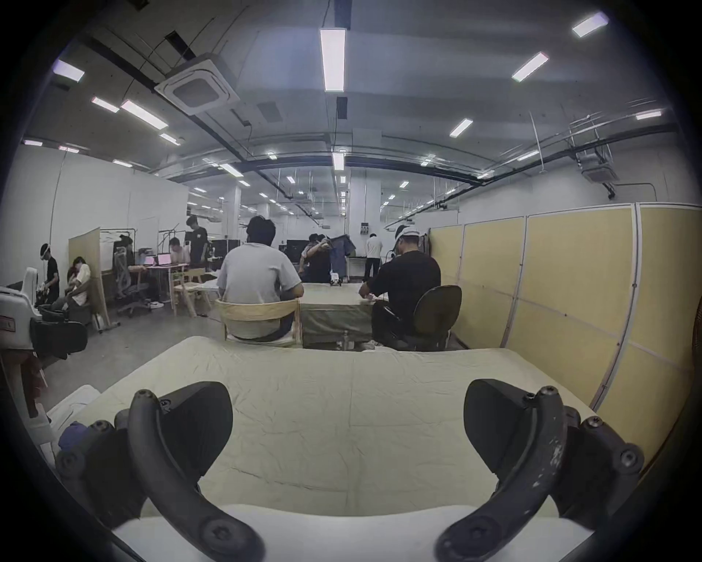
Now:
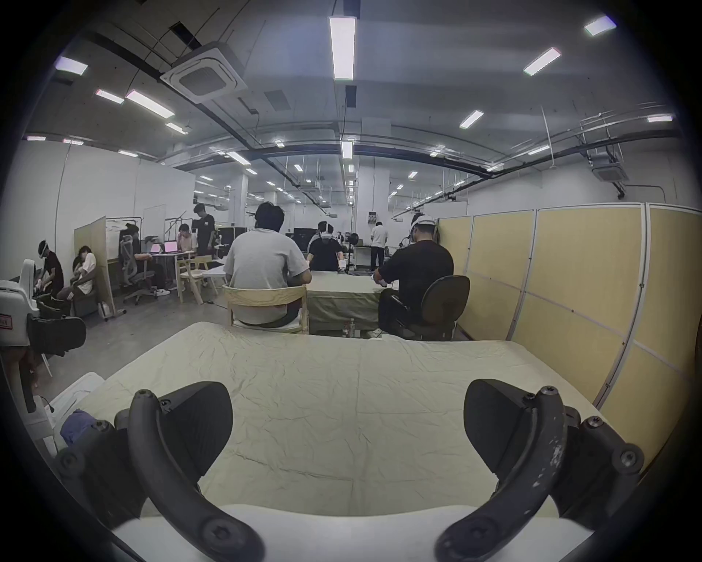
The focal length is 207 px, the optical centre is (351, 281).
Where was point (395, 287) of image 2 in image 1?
[385, 299]
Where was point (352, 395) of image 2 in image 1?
[345, 408]
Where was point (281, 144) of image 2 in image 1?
[273, 156]
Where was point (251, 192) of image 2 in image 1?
[244, 204]
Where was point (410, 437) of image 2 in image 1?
[404, 448]
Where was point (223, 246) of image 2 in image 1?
[217, 258]
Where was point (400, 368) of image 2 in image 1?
[393, 380]
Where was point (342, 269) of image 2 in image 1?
[335, 281]
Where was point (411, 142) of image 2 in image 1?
[402, 153]
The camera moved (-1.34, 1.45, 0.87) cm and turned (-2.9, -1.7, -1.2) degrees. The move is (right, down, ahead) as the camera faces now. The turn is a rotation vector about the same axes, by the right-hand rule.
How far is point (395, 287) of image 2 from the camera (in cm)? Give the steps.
In image 1: (385, 299)
Lens distortion: small
With the camera's turn undone = (385, 299) rotated by (2.9, 1.7, 1.2) degrees = (391, 289)
Disparity in x = 391 − 395 = -4 px, too small to triangulate
Depth by eye ≈ 200.0 cm
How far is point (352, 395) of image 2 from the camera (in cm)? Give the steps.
In image 1: (345, 408)
Lens distortion: too large to triangulate
Depth by eye ≈ 64.0 cm
